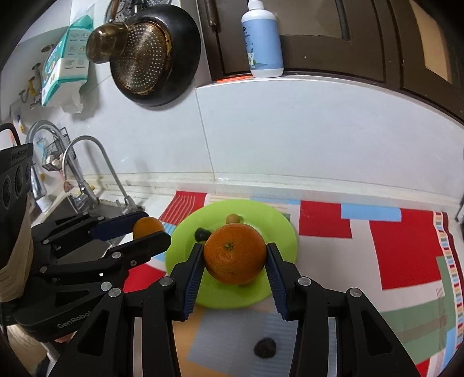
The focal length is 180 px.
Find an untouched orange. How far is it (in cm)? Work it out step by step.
Pixel: (234, 251)
Opposite edges: (203, 253), (266, 253)
Size in the image = 266 - 203 = 63 px
Real size ≈ 3.7 cm
Distance from the camera = focal length · real size / size in the image = 180 · 3.7 / 63 = 10.6 cm
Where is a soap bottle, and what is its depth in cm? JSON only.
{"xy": [269, 55], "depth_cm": 21.0}
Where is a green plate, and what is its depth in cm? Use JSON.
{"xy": [215, 295], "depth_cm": 22.0}
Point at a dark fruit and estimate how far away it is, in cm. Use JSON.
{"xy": [264, 348], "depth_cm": 14.7}
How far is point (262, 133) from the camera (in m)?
0.298
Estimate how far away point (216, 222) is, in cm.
33.7
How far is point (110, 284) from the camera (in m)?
0.069
